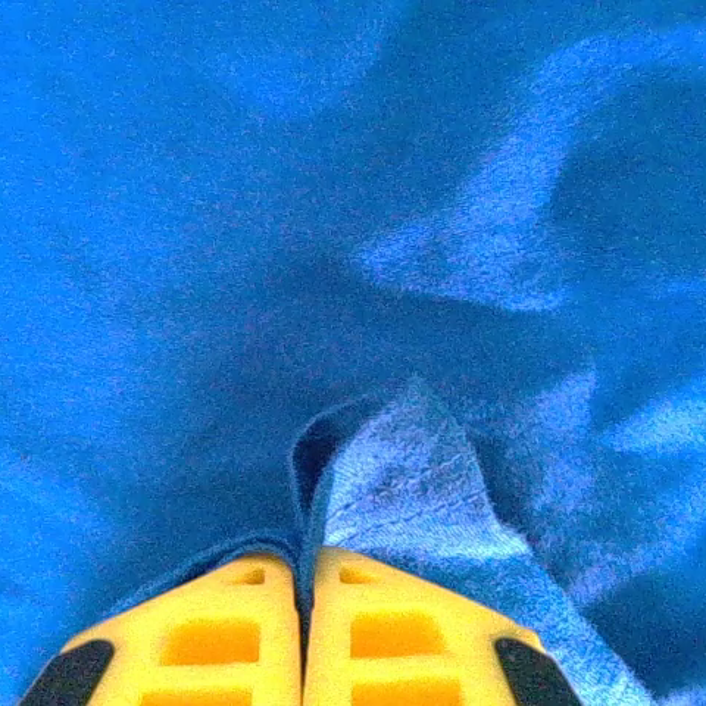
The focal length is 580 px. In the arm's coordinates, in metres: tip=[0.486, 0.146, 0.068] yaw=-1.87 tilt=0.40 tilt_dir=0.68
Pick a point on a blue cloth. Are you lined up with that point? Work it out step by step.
Blue cloth: pixel (116, 265)
Where the gripper would land: (362, 459)
Gap right in the image: about -0.063 m
Gap up in the image: about 0.045 m
Image right, in the arm's axes = (cos(yaw), sin(yaw)) = (cos(-1.87), sin(-1.87)) = (-0.295, -0.956)
Image up, in the arm's axes = (-sin(yaw), cos(yaw)) = (0.956, -0.295)
Move = gap right * image right + gap up * image up = -0.063 * (-0.295, -0.956) + 0.045 * (0.956, -0.295) = (0.062, 0.047) m
Goal = tip + move = (0.486, 0.146) + (0.062, 0.047) = (0.548, 0.193) m
Distance to move = sqrt(0.062^2 + 0.047^2) = 0.078 m
Lined up (within 0.02 m)? 0.078 >= 0.02, so no
